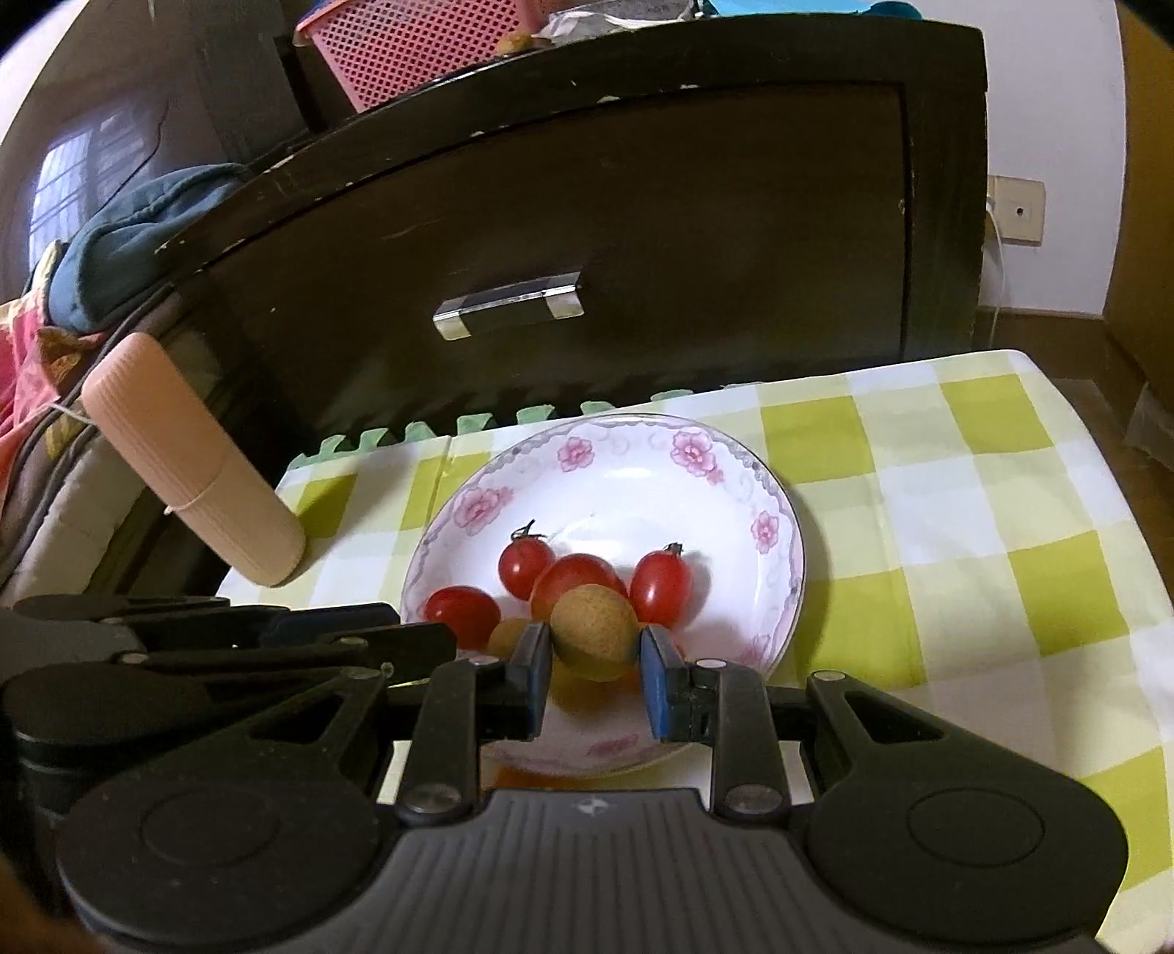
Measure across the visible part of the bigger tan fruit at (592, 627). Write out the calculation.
Actual size ≈ 2.6 cm
Opposite edges: (581, 584), (608, 682)
Apparent size = √((608 − 581)² + (682 − 584)²) = 102 px
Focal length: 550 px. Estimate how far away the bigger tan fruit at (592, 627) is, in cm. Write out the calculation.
Depth = focal length × actual size ÷ apparent size = 550 × 2.6 ÷ 102 = 14.0 cm
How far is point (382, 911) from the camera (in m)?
0.038
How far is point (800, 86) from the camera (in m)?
0.178
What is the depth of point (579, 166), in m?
0.233
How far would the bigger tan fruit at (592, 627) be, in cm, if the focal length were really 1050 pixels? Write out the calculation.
Depth = focal length × actual size ÷ apparent size = 1050 × 2.6 ÷ 102 = 26.8 cm
